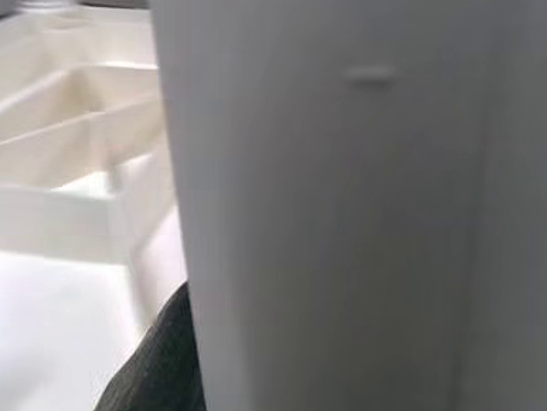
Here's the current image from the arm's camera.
Prompt: Are the camera and the point at [340, 114] separated by more than 2 cm? Return a boolean.
Response: true

Prompt: How far off is the point at [61, 315] from whoever took this picture? Give it in cm.
Response: around 19.5 cm

Prompt: Camera-to-point at [510, 40] range? Give it in cm.
Response: around 4.4 cm

